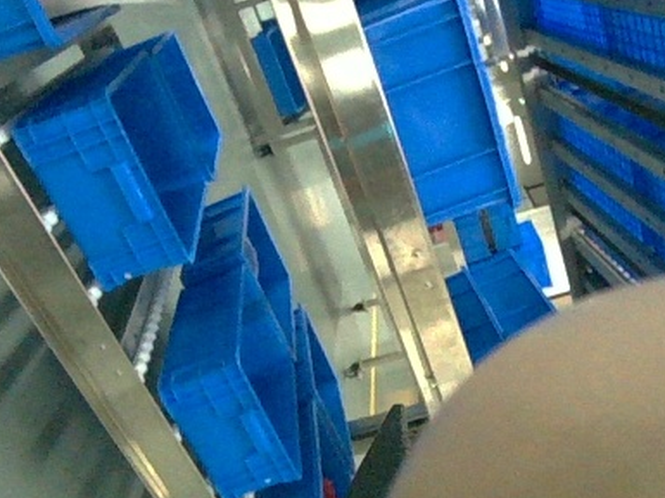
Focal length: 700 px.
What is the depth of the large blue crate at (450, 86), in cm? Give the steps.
Actual size ~ 14.2 cm
Endpoints: (389, 105), (486, 76)
Size in the image = sqrt((486 - 389)**2 + (105 - 76)**2) = 101 px
Distance = focal length * actual size / size in the image = 700 * 14.2 / 101 = 98.4 cm
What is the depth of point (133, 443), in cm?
122.2
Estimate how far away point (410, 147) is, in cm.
101.1
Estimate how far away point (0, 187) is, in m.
0.984
